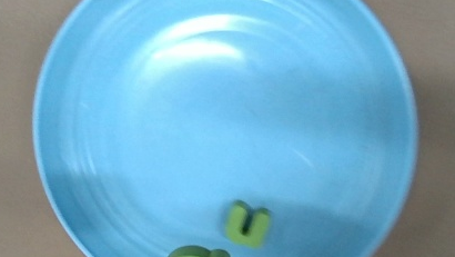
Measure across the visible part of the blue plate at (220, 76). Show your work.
Physical size ~ 19.5 cm
Edges: (37, 93), (415, 148)
Size in pixels = sqrt((415 - 37)**2 + (148 - 93)**2) = 382 px
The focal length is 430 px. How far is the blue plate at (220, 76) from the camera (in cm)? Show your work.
Depth = focal length * physical size / size in pixels = 430 * 19.5 / 382 = 22.0 cm
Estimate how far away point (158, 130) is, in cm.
24.6
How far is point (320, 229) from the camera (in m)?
0.248
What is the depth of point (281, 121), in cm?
23.8
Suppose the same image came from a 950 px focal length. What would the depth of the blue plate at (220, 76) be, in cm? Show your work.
Depth = focal length * physical size / size in pixels = 950 * 19.5 / 382 = 48.5 cm
